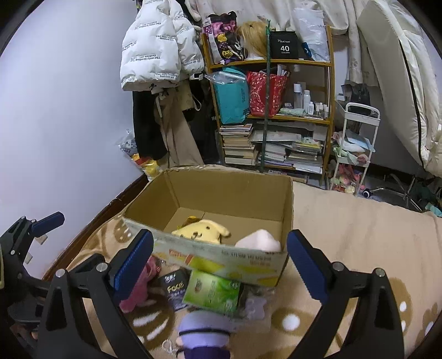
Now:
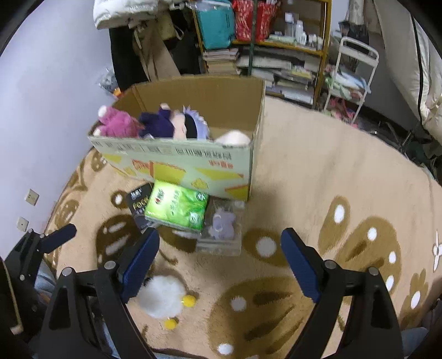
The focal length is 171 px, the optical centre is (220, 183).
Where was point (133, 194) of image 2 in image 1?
[167, 277]
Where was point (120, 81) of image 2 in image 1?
[139, 147]
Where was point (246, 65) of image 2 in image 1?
[260, 140]
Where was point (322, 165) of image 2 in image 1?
[338, 244]
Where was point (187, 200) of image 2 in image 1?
[223, 289]
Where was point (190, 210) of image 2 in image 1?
[226, 297]
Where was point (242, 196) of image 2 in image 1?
[272, 283]
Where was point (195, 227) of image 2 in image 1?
[230, 311]
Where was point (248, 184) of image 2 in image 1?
[279, 275]
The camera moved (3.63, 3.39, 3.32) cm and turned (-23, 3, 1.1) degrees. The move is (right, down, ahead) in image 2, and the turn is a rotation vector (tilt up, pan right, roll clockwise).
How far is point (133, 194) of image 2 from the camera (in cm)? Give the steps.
In image 1: (167, 277)
Lens distortion: too large to triangulate
Estimated depth ≈ 23.3 cm
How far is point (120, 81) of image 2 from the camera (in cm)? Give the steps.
In image 1: (139, 147)
Lens distortion: too large to triangulate
Estimated depth ≈ 75.3 cm
